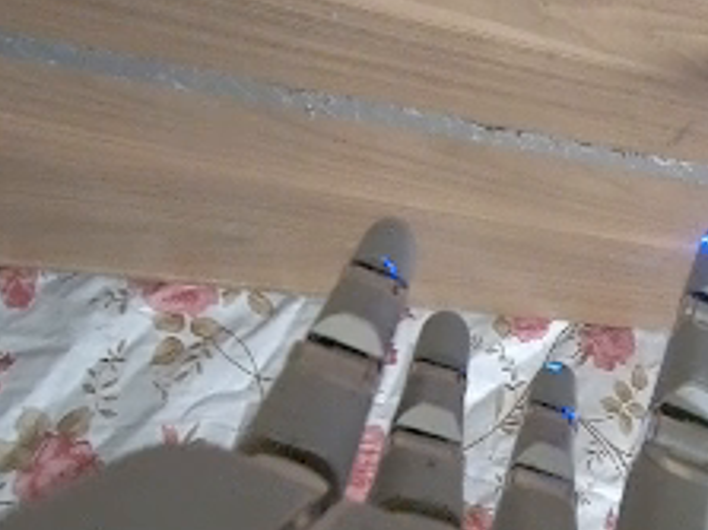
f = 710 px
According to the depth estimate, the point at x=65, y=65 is 436mm from the camera.
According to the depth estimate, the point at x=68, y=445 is 617mm from the camera.
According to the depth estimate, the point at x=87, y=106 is 462mm from the camera.
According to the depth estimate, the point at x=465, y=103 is 414mm from the camera.
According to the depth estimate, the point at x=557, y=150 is 440mm from the camera.
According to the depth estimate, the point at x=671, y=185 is 457mm from the camera.
